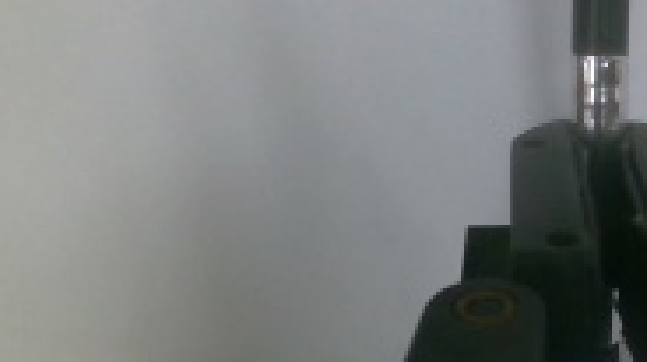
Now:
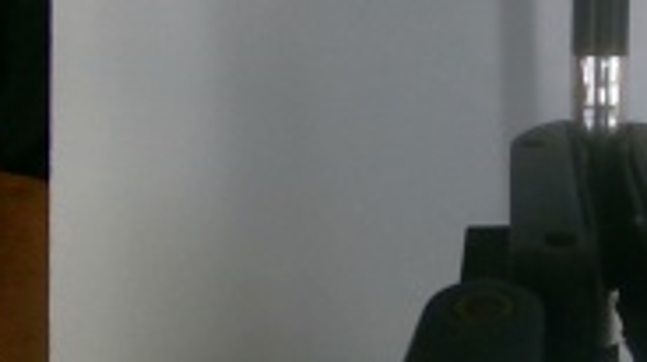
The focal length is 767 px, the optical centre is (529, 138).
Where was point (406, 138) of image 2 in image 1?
[316, 39]
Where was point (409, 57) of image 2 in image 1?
out of view
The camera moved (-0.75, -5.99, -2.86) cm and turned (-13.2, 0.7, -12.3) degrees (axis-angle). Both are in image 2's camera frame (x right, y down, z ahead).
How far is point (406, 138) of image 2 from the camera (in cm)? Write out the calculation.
In image 1: (316, 39)
Lens distortion: small
Corrected for the turn = (316, 39) rotated by (13.2, -0.7, 12.3) degrees = (339, -198)
Parallax in y = -198 - 138 = -336 px
Pixels from centre = -198 - 138 = -336 px
Depth = (focal length × move down - pixels from centre × move ahead) / parallax = (767 × (-5.99) - (-336) × (-2.86)) / (-336) = (-4594.33 - 960.96) / (-336) = -5555.29 / (-336) = 16.5 cm
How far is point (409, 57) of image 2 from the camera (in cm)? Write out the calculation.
In image 1: out of view, so can't triangulate
Estimated depth ≈ 16.4 cm
